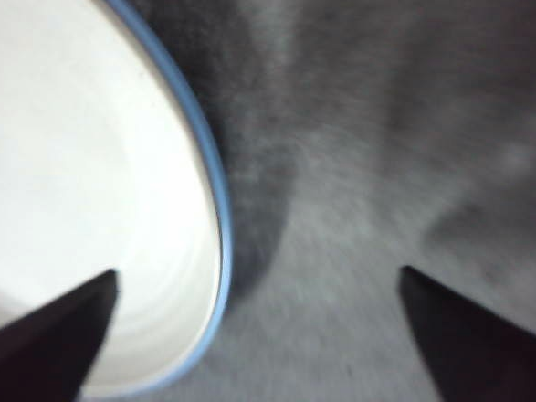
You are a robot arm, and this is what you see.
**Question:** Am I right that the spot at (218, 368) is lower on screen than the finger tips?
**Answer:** yes

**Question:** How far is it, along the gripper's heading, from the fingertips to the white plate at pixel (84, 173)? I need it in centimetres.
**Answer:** about 7.2 centimetres

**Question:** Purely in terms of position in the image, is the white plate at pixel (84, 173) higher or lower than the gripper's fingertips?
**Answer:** higher

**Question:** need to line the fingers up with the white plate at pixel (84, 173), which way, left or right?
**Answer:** left

